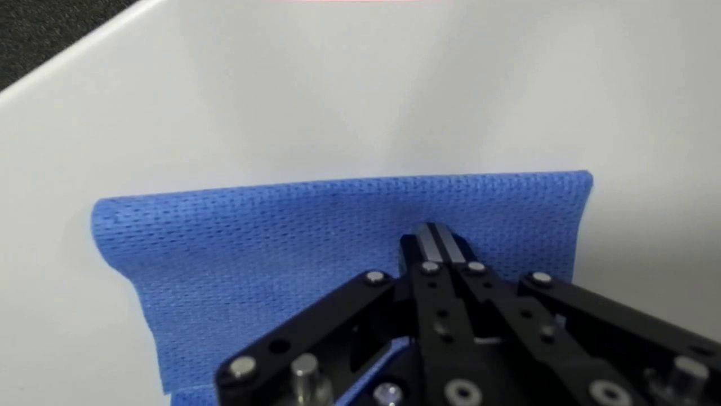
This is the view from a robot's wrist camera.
From the camera's point of view, which is nearer: the cloth at column 253, row 254 or pixel column 240, row 374?
pixel column 240, row 374

Ranking pixel column 547, row 239 and pixel column 284, row 126 by distance from the camera, which comes out farther?
pixel column 547, row 239

Looking at this photo, what's the depth of pixel column 22, row 26, in cm? Just the number.
79.1

Could you figure out which of pixel column 641, row 260 and pixel column 517, row 119 is farther away?
pixel column 641, row 260

Pixel column 224, row 189: less than 40 centimeters from camera?
Yes.

what is distance between pixel column 284, row 126 and the cloth at column 253, row 254
Report lengths in cm. Just the number.
5.5

